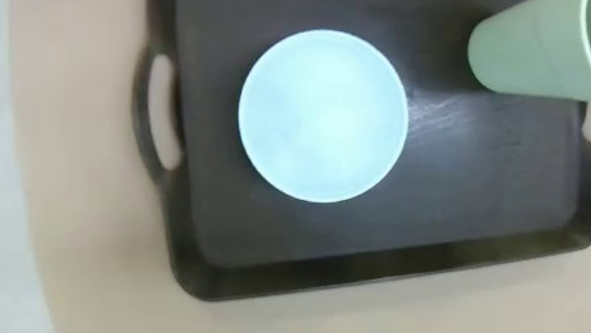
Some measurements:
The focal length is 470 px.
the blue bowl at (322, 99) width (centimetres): 13.2
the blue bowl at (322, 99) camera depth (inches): 13.7
